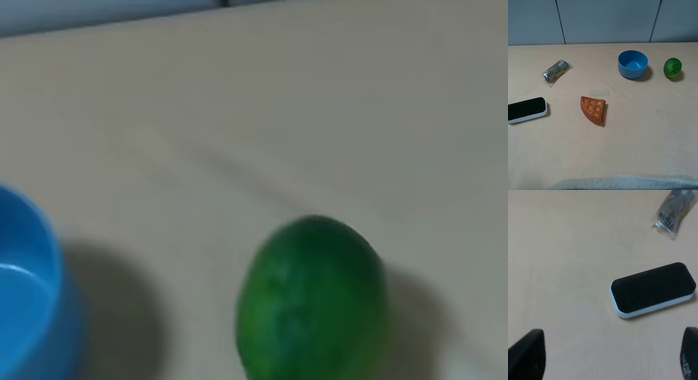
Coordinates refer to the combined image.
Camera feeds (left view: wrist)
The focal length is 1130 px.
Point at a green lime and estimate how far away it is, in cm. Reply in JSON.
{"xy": [311, 315], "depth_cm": 43.2}
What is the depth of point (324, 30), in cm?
58.4
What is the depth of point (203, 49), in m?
0.588
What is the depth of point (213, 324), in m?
0.505
